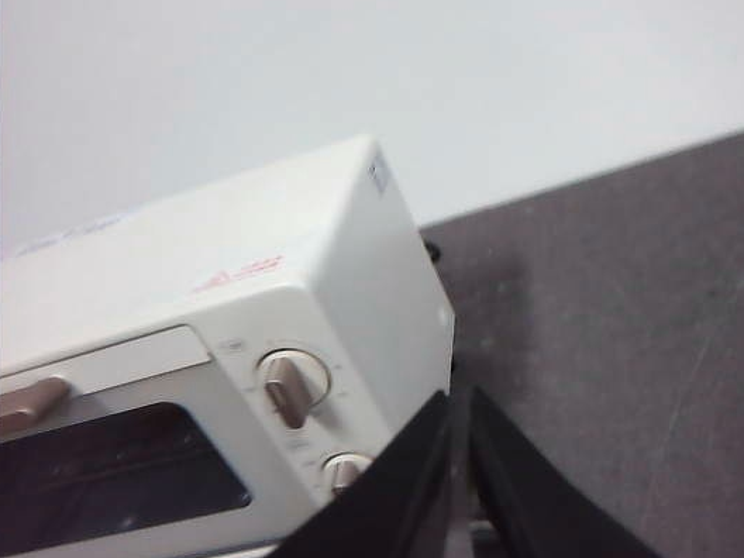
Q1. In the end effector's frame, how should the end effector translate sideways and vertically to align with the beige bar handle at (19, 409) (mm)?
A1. Left 206 mm, down 104 mm

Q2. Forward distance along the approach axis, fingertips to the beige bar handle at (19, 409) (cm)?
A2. 15.0 cm

